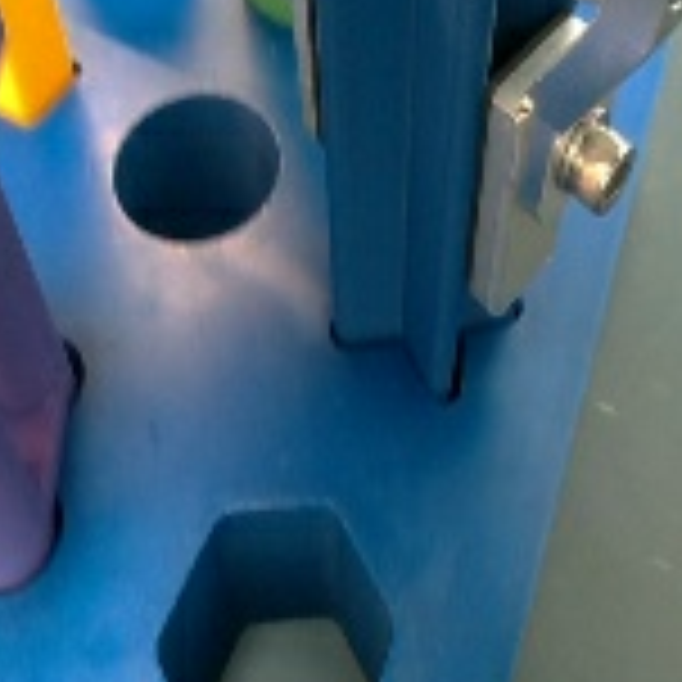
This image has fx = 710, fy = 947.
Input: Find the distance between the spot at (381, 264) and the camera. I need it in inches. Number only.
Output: 6
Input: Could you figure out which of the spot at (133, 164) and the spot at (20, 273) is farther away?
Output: spot at (133, 164)
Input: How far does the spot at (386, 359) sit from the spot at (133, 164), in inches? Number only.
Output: 4
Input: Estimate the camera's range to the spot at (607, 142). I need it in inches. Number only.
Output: 4
